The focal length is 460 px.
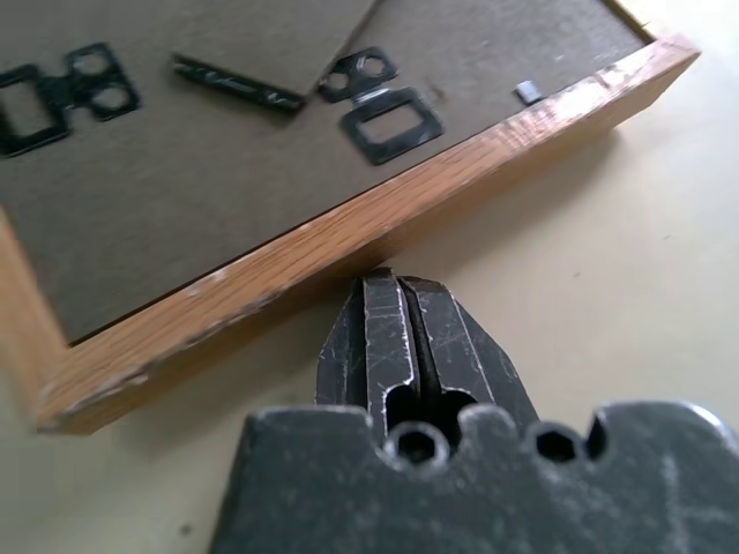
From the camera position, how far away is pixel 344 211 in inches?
3.62

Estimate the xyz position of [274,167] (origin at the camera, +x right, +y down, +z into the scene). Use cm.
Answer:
(-1.8, -2.3, 9.4)

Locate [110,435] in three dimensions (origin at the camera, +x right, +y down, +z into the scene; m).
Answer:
(-0.054, 0.034, 0.097)

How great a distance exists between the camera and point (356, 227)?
9.1cm

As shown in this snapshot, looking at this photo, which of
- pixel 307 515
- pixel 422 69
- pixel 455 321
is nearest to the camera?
pixel 307 515

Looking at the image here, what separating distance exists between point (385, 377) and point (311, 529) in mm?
27

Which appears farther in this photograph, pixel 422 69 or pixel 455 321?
pixel 422 69

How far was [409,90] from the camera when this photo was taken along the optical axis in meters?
0.11

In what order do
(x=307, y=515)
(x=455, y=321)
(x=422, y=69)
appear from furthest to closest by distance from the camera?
(x=422, y=69), (x=455, y=321), (x=307, y=515)

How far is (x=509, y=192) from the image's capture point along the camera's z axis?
130 millimetres

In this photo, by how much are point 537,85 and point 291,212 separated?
7.0 cm

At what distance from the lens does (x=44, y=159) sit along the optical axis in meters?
0.09

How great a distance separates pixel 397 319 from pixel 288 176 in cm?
3.9

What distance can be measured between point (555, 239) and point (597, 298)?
0.063 ft

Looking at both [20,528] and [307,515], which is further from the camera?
[20,528]

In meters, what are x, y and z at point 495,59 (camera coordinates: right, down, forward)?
(0.033, -0.054, 0.113)

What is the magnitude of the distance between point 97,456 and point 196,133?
2.79 inches

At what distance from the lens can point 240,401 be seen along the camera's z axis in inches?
4.03

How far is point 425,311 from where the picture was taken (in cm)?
8.3

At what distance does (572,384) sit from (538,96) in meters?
0.07

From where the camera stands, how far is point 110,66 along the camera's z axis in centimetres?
9.9

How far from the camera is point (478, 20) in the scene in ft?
0.39
